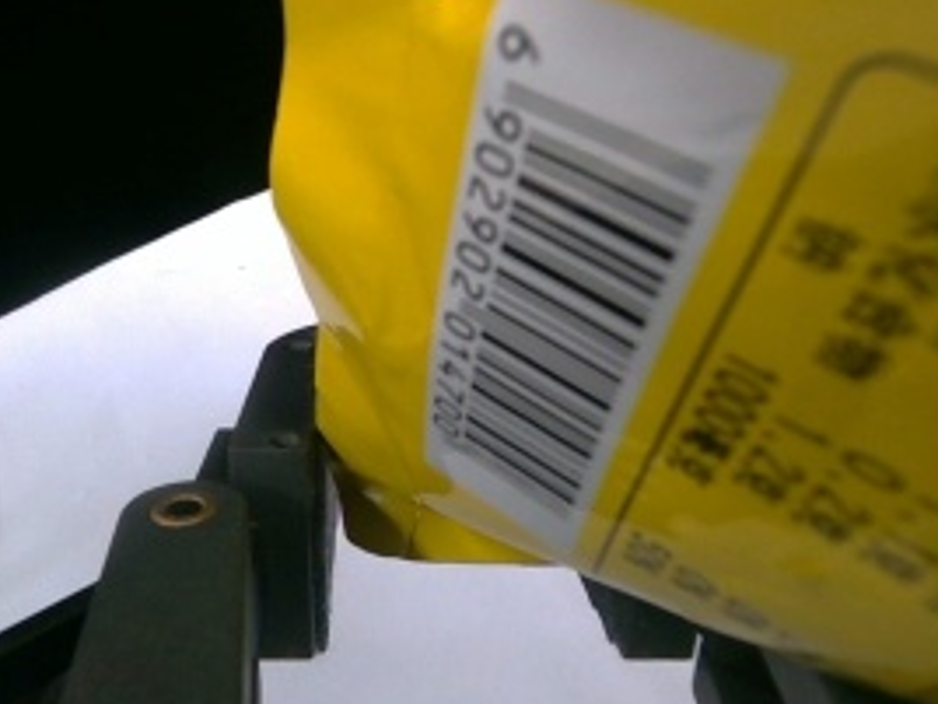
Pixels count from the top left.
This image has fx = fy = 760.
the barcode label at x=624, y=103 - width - 1.7cm
